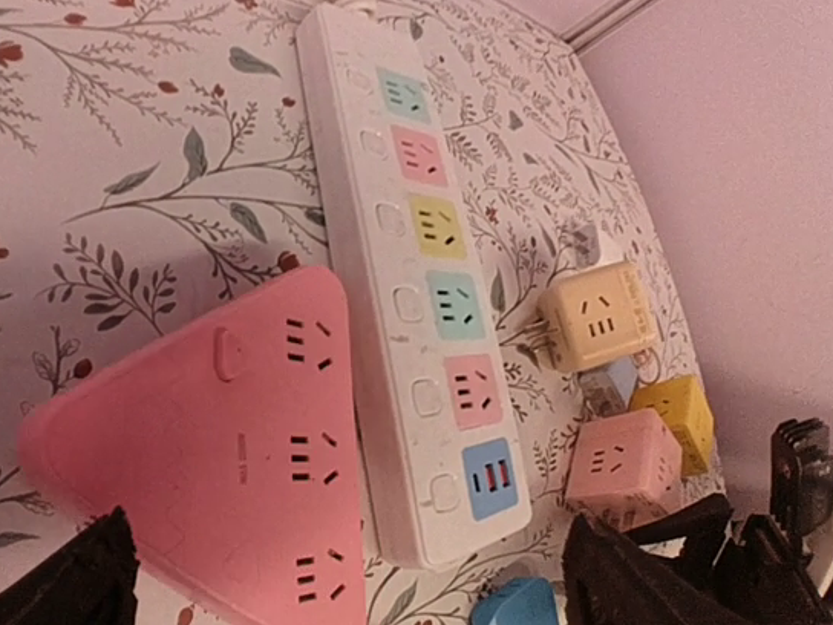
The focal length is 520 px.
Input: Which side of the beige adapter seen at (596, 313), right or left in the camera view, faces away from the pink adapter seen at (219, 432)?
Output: right
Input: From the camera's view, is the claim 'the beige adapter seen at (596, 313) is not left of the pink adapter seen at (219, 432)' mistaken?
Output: no
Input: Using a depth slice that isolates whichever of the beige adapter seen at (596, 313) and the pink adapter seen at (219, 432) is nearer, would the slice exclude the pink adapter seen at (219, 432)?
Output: no
